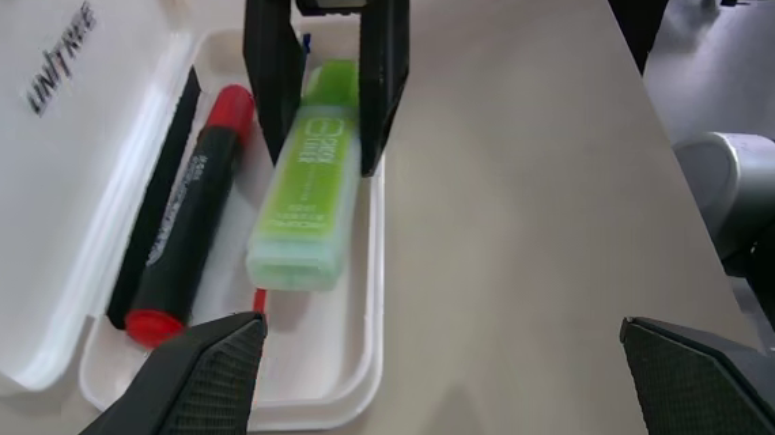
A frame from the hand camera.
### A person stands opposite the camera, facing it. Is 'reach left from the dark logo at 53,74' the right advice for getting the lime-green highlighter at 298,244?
yes

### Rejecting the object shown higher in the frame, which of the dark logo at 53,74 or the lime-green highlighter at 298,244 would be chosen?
the lime-green highlighter

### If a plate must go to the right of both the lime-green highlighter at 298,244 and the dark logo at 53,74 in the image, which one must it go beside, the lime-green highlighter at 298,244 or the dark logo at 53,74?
the lime-green highlighter

